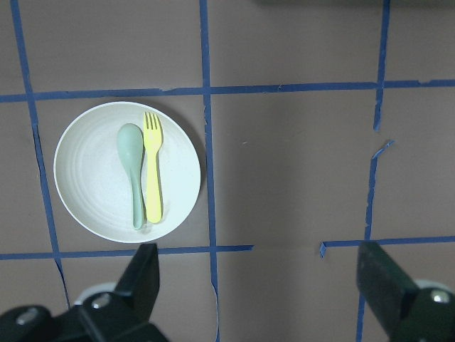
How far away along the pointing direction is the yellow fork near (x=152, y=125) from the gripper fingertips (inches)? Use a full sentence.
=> The remaining forward travel before the fingers are even with the yellow fork near (x=152, y=125) is 11.7 inches.
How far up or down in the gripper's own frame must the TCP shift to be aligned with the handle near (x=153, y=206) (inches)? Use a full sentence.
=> In the end effector's frame, the vertical correction needed to align with the handle near (x=153, y=206) is 3.1 inches down.
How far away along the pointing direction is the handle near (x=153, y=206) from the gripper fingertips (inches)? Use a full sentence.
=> The remaining forward travel before the fingers are even with the handle near (x=153, y=206) is 11.9 inches.
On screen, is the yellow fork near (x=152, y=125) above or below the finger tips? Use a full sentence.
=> In the image, the yellow fork near (x=152, y=125) is above the finger tips.
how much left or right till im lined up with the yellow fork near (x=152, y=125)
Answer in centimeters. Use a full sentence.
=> The arm's lateral step to align the jaws with the yellow fork near (x=152, y=125) is 12.7 centimeters left.
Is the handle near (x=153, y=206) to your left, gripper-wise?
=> Yes.
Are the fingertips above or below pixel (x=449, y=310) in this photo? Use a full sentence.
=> The fingertips appear above pixel (x=449, y=310) in the photo.
